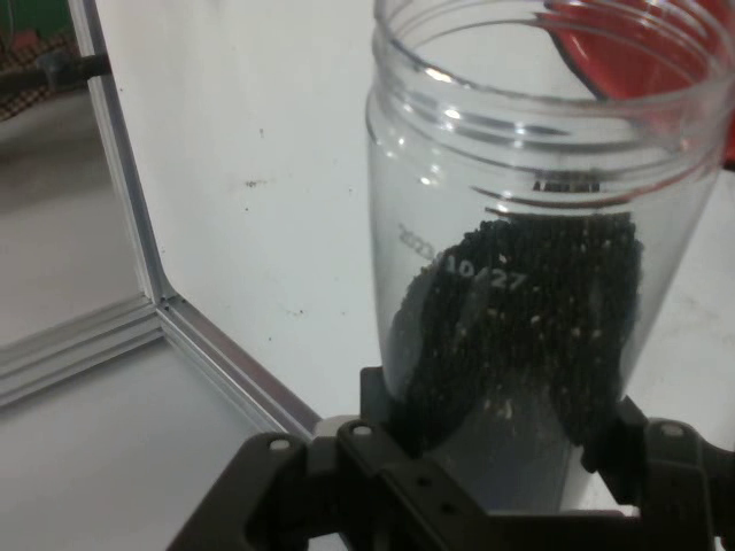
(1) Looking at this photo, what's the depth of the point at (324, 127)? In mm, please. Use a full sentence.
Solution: Judging by eye, the point at (324, 127) is 457 millimetres from the camera.
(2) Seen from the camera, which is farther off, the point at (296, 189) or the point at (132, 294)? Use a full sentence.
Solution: Given the point at (296, 189) and the point at (132, 294), the farther one from the lens is the point at (132, 294).
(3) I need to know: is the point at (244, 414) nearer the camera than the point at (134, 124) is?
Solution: No
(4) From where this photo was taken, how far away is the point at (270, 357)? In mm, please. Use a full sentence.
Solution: The point at (270, 357) lies at roughly 689 millimetres from the camera.
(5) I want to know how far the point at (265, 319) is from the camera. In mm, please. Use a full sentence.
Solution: The point at (265, 319) lies at roughly 663 millimetres from the camera.
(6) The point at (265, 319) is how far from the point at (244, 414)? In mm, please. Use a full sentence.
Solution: A string stretched from the point at (244, 414) to the point at (265, 319) would measure 301 millimetres.
